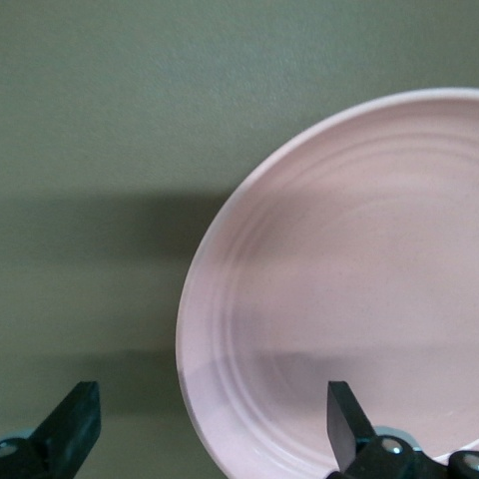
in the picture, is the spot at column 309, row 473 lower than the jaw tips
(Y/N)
Y.
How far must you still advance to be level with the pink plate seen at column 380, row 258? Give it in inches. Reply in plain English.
The along-axis distance from the fingertips to the pink plate seen at column 380, row 258 works out to 0.3 in.
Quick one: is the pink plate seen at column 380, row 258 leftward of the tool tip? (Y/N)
N
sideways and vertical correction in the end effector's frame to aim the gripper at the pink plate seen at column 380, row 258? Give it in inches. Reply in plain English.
To line the gripper up with the pink plate seen at column 380, row 258 in its own frame, it should move 2.8 in to the right and 2.2 in up.
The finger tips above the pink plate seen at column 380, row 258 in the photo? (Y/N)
N.
